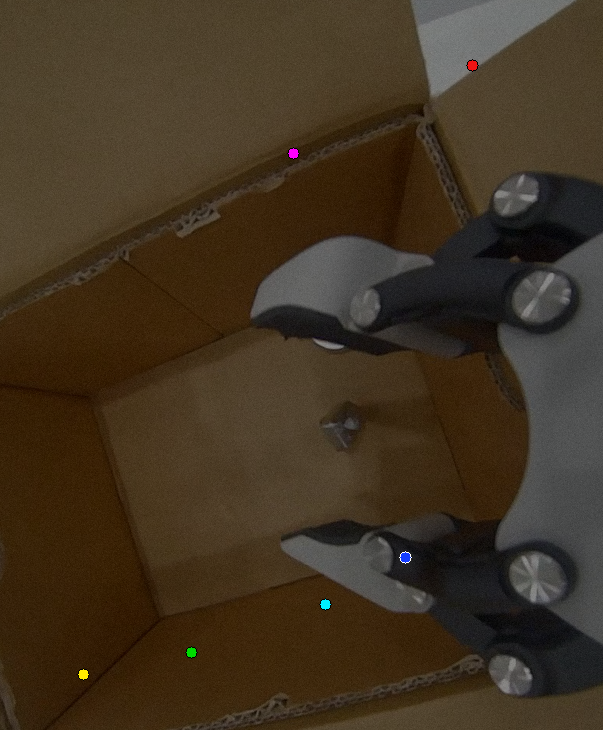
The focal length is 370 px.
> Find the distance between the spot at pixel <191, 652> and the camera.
213 millimetres
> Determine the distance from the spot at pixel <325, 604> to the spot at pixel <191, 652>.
96 millimetres
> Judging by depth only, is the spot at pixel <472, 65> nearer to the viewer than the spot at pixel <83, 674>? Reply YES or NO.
NO
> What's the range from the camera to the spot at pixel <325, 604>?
228 millimetres
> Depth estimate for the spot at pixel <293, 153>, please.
171 millimetres
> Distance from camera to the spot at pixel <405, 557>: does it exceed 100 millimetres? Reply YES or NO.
NO
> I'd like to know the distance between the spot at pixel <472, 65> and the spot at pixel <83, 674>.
559 millimetres
